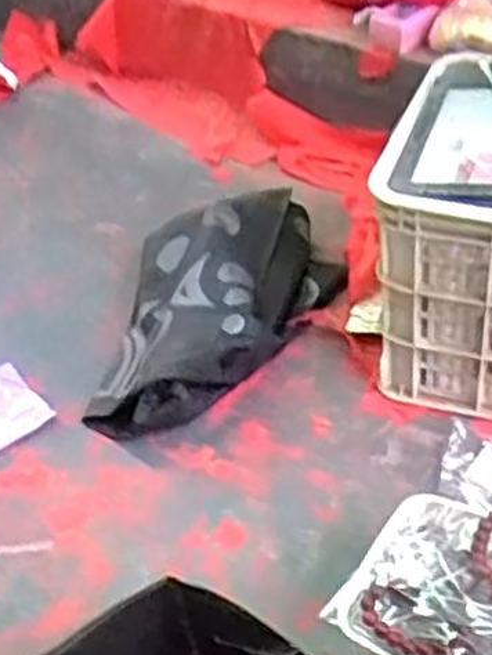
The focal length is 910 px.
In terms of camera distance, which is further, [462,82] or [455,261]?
[462,82]

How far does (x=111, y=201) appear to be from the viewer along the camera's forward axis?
1635 mm

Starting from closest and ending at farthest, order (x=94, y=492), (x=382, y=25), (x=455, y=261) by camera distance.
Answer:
(x=455, y=261), (x=94, y=492), (x=382, y=25)

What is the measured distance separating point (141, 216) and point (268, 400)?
0.477m

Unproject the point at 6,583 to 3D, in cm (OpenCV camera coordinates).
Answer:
(-26.8, 28.9, 103.2)

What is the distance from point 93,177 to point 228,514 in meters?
0.866

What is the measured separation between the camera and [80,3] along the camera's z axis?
2082 mm

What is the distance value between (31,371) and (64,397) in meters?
0.093

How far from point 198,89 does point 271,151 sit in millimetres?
262

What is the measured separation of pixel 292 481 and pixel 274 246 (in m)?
0.379

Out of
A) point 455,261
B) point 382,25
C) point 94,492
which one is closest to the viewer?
point 455,261

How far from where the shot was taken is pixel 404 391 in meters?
1.156

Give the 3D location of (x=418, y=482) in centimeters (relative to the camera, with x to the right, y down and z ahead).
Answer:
(20.2, 18.3, 105.0)

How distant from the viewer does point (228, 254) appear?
1.298m

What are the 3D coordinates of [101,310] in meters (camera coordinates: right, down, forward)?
(-0.208, -0.022, 1.382)

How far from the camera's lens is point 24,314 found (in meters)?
1.428

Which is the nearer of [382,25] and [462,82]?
[462,82]

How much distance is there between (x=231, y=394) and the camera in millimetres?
1214

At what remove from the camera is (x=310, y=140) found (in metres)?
1.720

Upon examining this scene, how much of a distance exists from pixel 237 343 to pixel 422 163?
31.0 centimetres

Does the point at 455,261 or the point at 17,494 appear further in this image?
the point at 17,494

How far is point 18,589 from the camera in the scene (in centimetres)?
102.5

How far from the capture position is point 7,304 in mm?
1449
